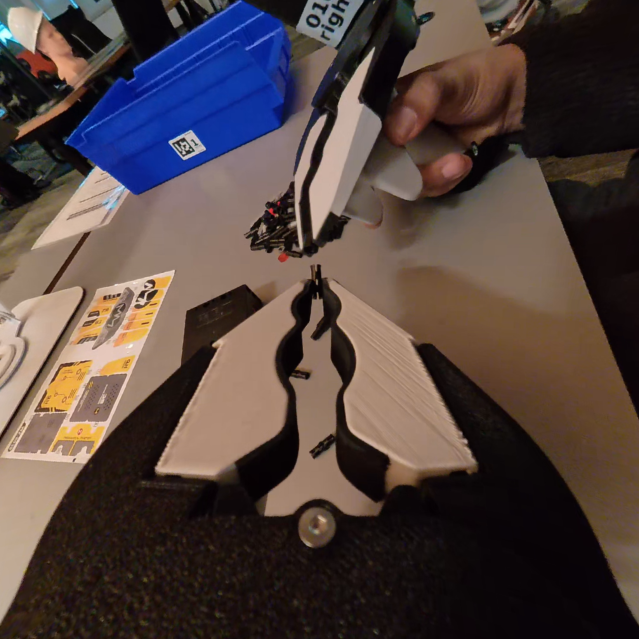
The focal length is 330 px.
Does the camera see the spot at (300, 486) from a shorter distance than the yellow sticker sheet near (95, 369)? -> yes
distance from camera to the spot at (272, 170)? -> Approximately 38.5 cm.
Estimate the extra distance from the camera to the grey table near (460, 305) compared with the spot at (606, 481). -> Roughly 6.6 cm.
The spot at (628, 543) and the blue bin near (189, 99): which of them is farther from the lens? -> Farther: the blue bin near (189, 99)
What's the spatial distance between the blue bin near (189, 99) and the spot at (341, 247)? -> They're about 30.2 cm apart.
The grey table near (460, 305) and the yellow sticker sheet near (95, 369): distance? -> Best guess: 32.7 cm.
